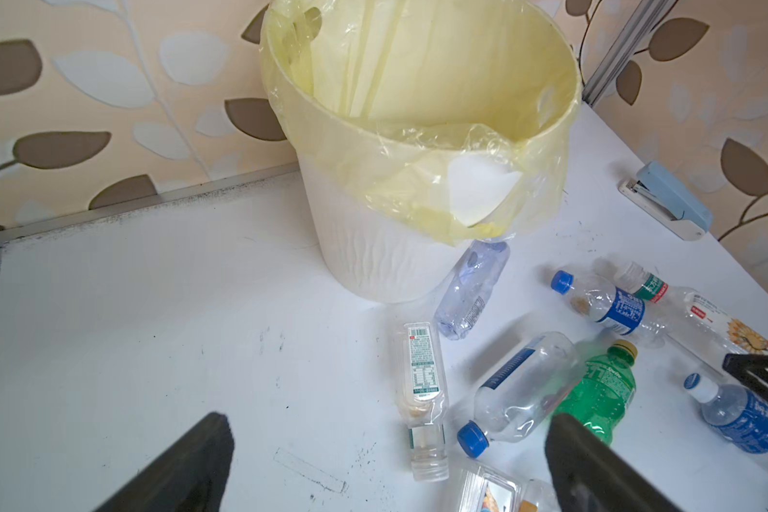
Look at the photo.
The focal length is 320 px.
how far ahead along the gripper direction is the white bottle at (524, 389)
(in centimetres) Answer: Roughly 20 centimetres.
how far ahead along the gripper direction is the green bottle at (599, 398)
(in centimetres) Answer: Roughly 20 centimetres.
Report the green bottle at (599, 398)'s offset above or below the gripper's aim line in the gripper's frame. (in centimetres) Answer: 23 centimetres down.
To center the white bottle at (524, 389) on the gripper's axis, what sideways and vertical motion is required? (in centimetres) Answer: 16 centimetres to the right and 22 centimetres down.
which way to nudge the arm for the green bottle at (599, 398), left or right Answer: Right.
